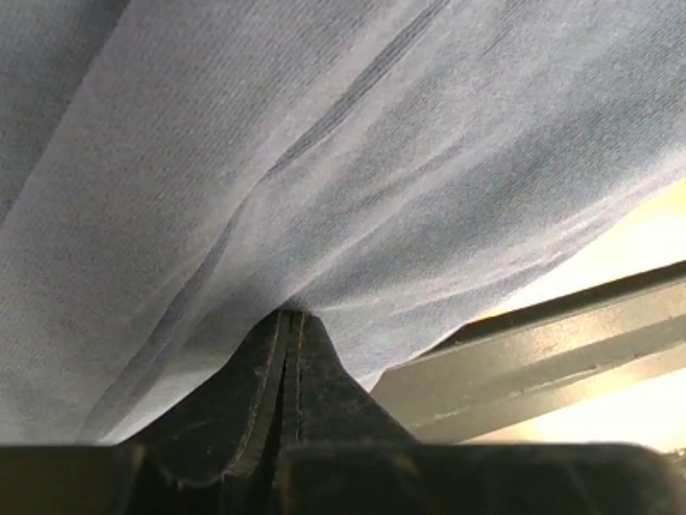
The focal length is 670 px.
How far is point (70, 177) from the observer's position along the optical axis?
0.101m

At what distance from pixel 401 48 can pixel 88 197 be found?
0.174 ft

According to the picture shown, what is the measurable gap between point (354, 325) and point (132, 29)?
0.288 feet

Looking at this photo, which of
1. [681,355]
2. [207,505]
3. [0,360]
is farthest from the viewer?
[681,355]

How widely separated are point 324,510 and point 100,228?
8.7 cm

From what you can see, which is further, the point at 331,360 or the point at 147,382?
the point at 147,382

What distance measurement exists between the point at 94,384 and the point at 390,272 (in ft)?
0.222

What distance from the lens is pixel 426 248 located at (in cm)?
13.9

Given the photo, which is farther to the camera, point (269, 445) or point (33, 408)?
point (33, 408)

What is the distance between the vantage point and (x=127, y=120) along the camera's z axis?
0.094 m

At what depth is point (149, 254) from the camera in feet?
0.372

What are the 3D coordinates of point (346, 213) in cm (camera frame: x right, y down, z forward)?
(0.0, -0.8, 12.3)

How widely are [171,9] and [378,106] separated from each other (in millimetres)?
36

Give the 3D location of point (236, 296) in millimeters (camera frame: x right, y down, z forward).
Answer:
(-21, 8, 134)

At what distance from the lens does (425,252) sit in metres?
0.139

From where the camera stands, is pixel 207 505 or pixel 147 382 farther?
pixel 147 382

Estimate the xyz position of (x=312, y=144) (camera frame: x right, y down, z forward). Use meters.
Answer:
(-0.005, -0.018, 0.105)

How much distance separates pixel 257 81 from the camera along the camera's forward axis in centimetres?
9.2

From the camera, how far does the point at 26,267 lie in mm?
112

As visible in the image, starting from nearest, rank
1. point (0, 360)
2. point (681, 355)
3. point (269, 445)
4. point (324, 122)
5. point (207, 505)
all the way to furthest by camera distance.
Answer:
point (207, 505) < point (269, 445) < point (324, 122) < point (0, 360) < point (681, 355)

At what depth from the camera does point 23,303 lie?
118 millimetres

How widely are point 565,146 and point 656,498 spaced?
0.108m

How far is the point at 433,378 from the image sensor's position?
23.4cm
